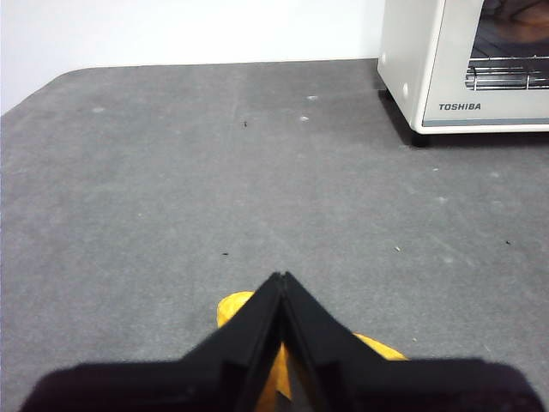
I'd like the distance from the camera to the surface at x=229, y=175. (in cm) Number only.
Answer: 38.9
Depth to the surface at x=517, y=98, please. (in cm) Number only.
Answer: 37.8
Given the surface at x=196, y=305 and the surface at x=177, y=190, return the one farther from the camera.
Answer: surface at x=177, y=190
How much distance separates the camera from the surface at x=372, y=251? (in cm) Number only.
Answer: 29.3
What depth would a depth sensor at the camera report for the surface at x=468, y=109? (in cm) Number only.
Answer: 38.6
